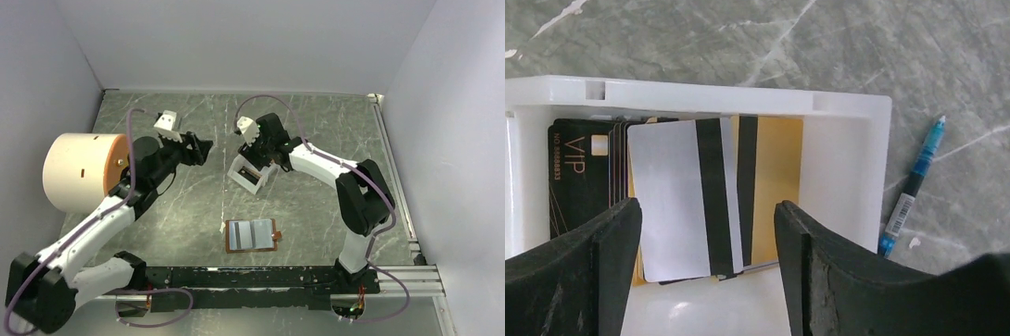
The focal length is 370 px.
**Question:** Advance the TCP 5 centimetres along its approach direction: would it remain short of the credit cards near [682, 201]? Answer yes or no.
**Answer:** no

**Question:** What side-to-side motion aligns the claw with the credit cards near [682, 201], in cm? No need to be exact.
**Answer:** 2 centimetres left

